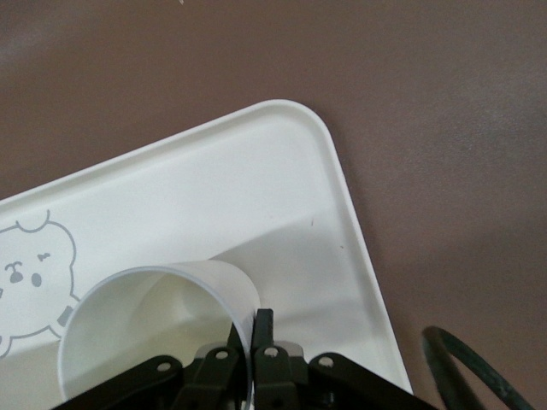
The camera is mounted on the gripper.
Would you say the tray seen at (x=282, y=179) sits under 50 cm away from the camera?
yes
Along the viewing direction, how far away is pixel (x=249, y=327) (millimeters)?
144 mm
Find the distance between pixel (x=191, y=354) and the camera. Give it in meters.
0.199 m
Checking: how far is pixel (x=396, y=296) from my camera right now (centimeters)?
19.2 cm
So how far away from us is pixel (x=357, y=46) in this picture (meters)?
0.196 m
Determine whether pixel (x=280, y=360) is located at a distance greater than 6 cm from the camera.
yes
